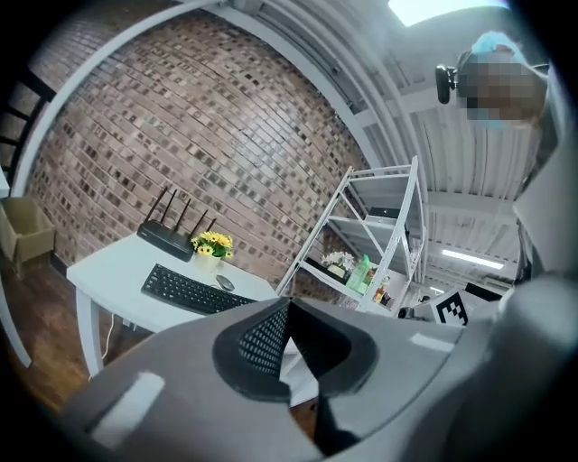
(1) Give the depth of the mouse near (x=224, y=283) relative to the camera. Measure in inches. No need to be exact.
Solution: 21 in
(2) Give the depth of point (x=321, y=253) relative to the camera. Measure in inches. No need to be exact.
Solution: 48 in
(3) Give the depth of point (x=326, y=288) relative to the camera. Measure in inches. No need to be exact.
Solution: 53 in
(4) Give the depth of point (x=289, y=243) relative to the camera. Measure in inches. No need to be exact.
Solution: 40 in
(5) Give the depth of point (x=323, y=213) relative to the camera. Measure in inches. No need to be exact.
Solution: 42 in
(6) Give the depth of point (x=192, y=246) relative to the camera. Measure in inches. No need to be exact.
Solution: 22 in
